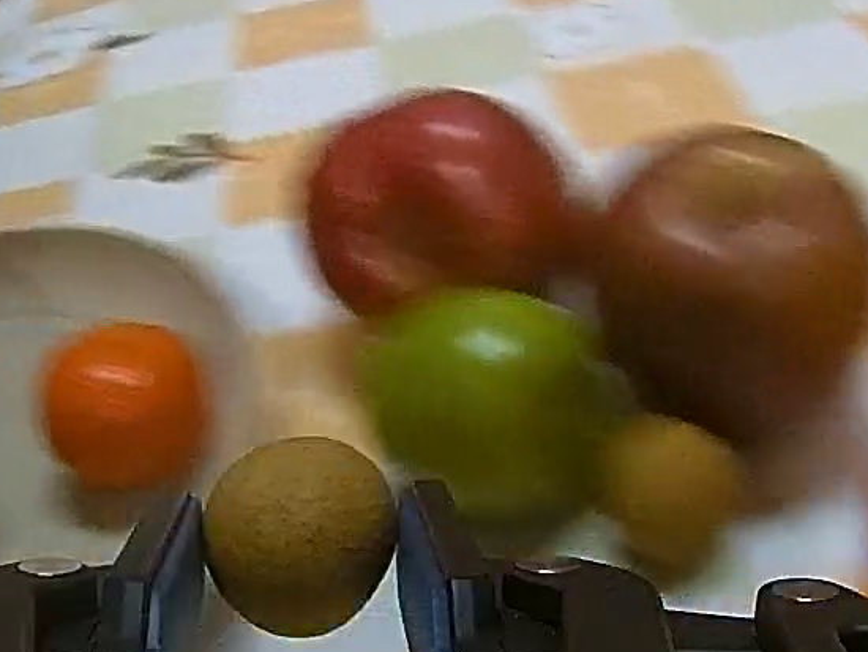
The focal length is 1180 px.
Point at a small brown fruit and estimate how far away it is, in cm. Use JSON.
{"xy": [302, 532], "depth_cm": 13.6}
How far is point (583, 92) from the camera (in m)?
0.373
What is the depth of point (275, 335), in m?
0.311
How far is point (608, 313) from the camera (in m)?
0.228
